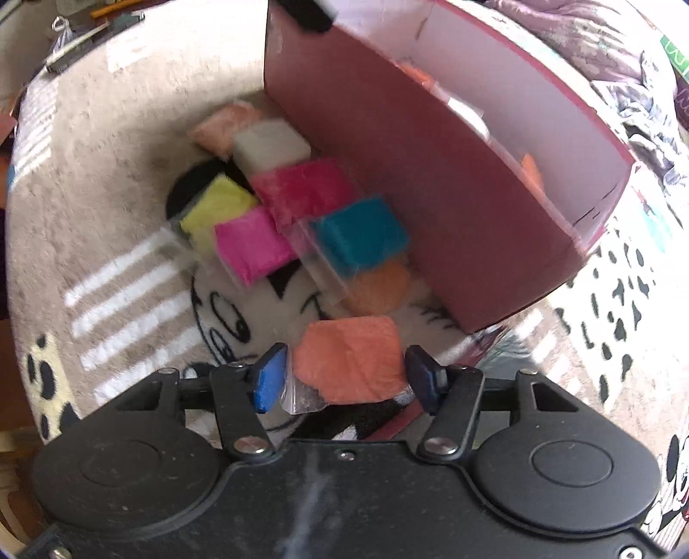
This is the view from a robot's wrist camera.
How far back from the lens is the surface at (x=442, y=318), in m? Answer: 0.196 m
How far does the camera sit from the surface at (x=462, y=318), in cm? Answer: 18.9 cm
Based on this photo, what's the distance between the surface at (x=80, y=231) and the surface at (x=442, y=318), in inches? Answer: 10.2 in
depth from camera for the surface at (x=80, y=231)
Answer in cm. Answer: 17.0 cm
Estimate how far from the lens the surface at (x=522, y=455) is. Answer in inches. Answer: 1.9 in
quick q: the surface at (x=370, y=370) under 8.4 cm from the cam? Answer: no
